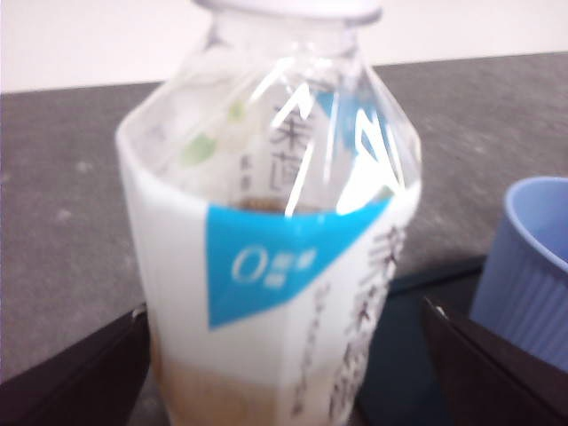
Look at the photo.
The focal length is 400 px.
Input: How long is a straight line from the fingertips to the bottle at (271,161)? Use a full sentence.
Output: The Euclidean distance from the gripper fingertips to the bottle at (271,161) is 113 mm.
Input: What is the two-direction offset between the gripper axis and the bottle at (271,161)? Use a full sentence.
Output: To line the gripper up with the bottle at (271,161) in its own frame, it should move 12 mm to the left and 20 mm up.
